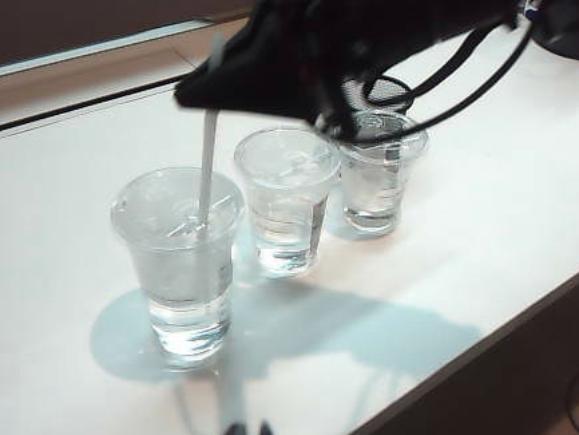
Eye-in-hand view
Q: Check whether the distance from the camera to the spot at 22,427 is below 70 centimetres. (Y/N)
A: Y
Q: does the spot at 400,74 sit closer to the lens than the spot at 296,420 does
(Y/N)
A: N
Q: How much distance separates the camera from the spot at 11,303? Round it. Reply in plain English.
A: The image puts the spot at 11,303 at a depth of 56 centimetres.
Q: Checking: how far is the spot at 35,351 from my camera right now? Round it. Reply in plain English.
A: From the viewpoint of this photo, the spot at 35,351 is 53 centimetres away.
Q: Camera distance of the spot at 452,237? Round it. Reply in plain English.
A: From where the picture was taken, the spot at 452,237 is about 65 centimetres away.
